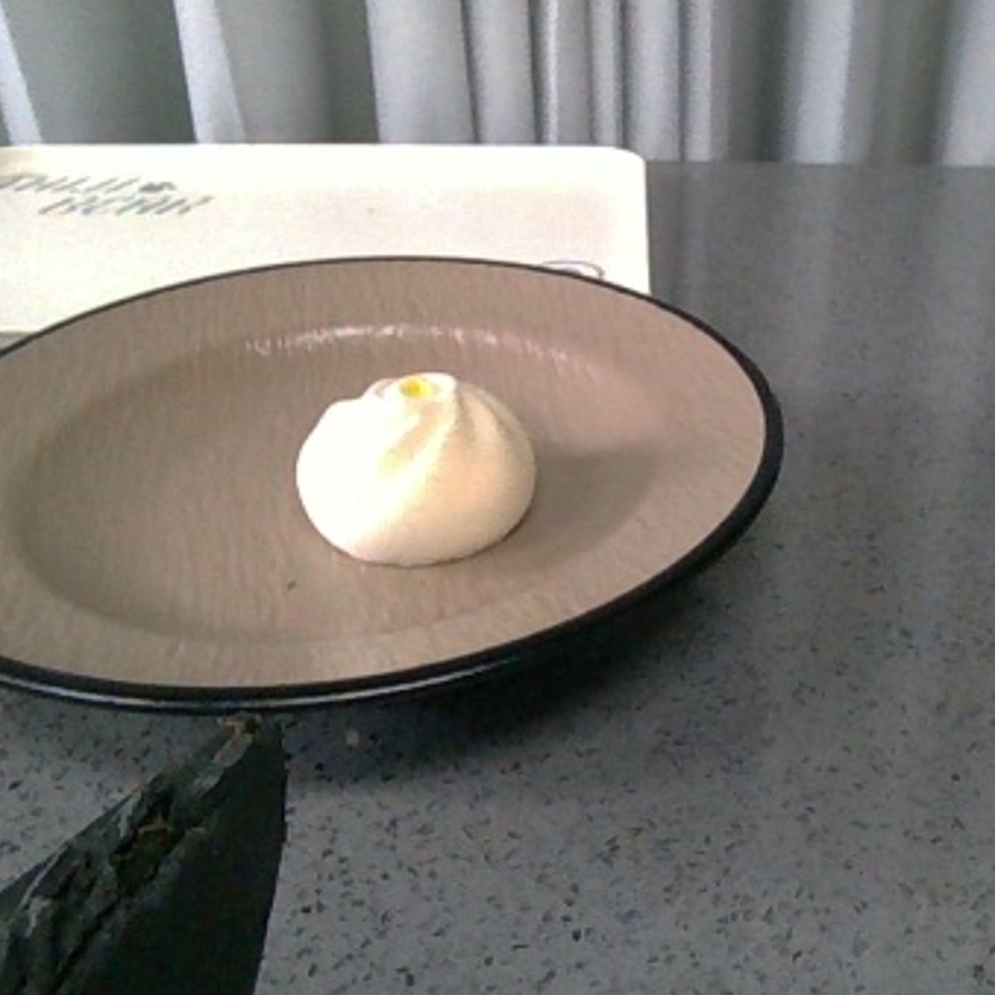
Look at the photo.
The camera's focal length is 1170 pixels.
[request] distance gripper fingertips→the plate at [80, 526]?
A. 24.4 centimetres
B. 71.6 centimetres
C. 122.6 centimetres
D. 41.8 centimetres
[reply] A
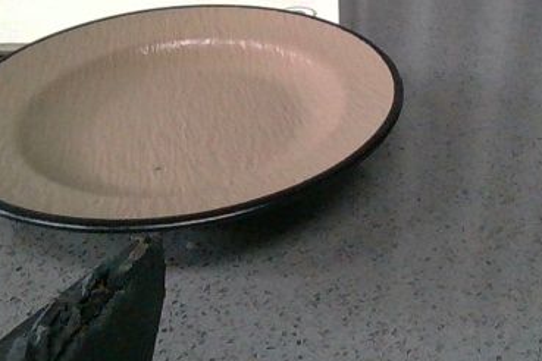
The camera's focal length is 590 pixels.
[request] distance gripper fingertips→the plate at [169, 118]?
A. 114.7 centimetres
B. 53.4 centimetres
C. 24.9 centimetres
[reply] C
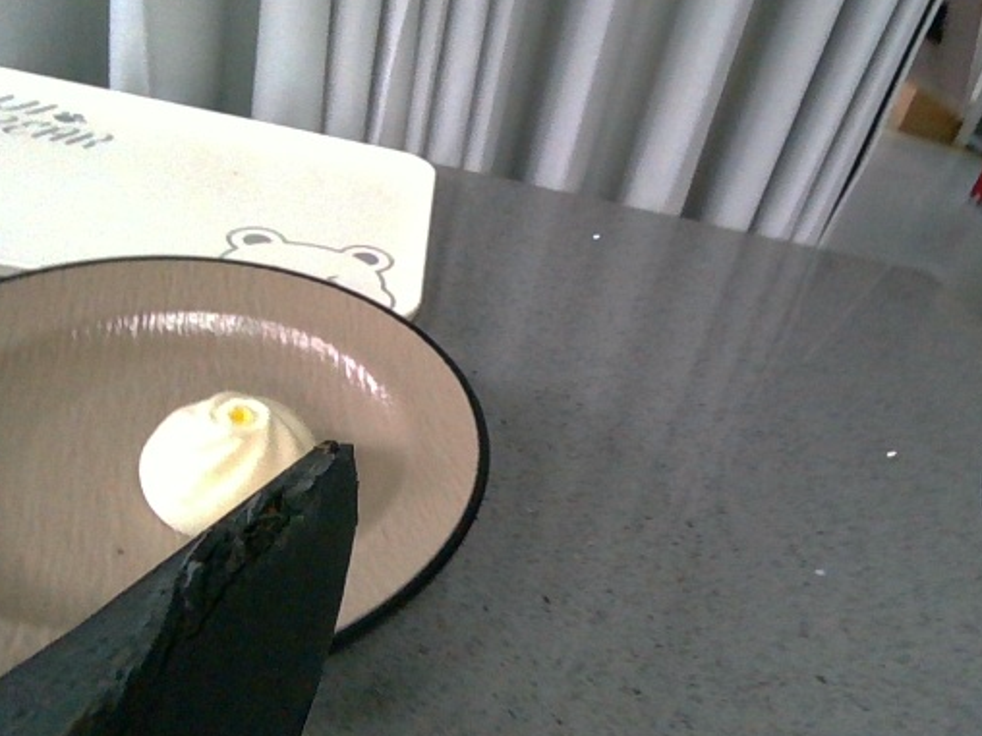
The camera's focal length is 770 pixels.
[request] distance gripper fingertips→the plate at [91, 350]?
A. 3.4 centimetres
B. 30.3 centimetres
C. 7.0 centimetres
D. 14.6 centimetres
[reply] B
